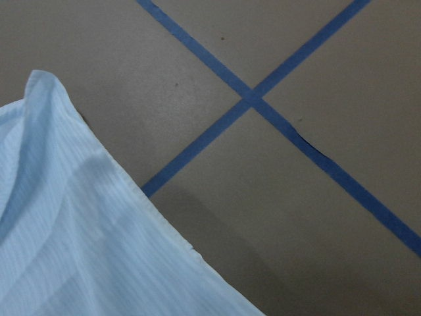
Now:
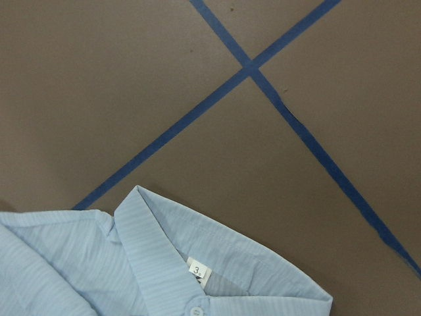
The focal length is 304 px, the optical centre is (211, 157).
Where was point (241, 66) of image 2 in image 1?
[240, 97]
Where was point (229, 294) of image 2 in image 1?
out of view
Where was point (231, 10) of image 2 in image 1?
[222, 39]
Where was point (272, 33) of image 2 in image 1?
[272, 60]
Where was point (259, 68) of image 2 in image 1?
[263, 98]
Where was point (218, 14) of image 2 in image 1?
[206, 45]
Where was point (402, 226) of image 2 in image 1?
out of view
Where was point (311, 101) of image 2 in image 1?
[334, 130]
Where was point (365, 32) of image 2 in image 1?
[379, 51]
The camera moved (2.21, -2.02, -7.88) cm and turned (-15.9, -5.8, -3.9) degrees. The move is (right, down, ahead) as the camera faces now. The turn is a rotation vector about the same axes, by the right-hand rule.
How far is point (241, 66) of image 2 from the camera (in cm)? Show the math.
Match in image 1: (240, 97)
Lens distortion: small
Without the rotation = (240, 97) rotated by (15.9, 5.8, 3.9) degrees = (284, 3)
Parallax in y = 3 - 66 = -63 px
Pixels from centre = 3 - 157 = -154 px
Depth = (focal length * move down - pixels from centre * move ahead) / parallax = (304 * (-2.02) - (-154) * (-7.88)) / (-63) = (-614.08 - 1213.52) / (-63) = -1827.6 / (-63) = 29.0 cm
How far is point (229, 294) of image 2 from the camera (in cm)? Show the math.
Match in image 1: out of view, so can't triangulate
Depth ≈ 26.5 cm
